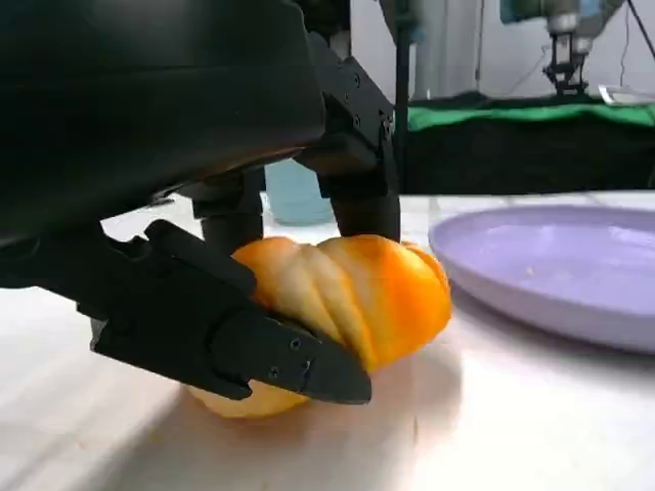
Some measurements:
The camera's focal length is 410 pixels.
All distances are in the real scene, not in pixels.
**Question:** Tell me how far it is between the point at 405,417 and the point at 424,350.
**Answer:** Roughly 4.5 cm.

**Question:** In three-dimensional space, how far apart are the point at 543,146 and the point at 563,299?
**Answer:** Roughly 65.1 cm.

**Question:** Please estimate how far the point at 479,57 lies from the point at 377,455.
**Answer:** Roughly 204.5 cm.

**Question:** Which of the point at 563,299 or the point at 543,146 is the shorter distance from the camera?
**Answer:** The point at 563,299.

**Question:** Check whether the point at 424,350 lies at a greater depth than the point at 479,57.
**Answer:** No.

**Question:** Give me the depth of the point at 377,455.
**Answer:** Roughly 12.6 cm.

